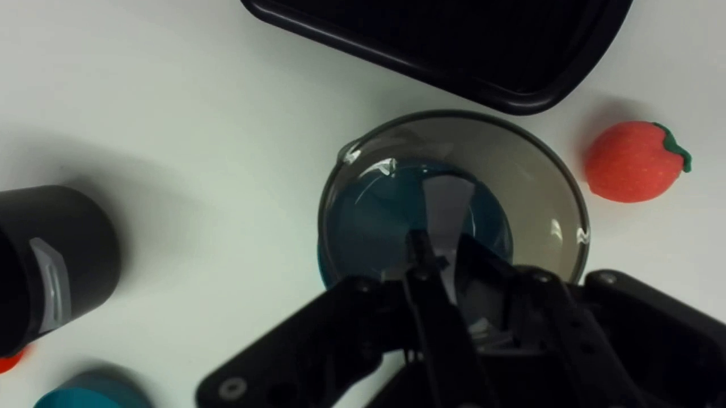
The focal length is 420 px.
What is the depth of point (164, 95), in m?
0.325
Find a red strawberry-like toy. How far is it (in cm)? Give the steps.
Position in the image: (633, 161)
Edges: (605, 130), (659, 195)
Size in pixels = √((659 − 605)² + (195 − 130)²) = 85 px
Real size ≈ 5.2 cm
Distance from the camera = focal length × real size ÷ size in pixels = 420 × 5.2 ÷ 85 = 25.7 cm
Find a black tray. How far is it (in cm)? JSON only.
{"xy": [392, 60], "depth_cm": 27.4}
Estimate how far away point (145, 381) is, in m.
0.382
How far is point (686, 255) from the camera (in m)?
0.304
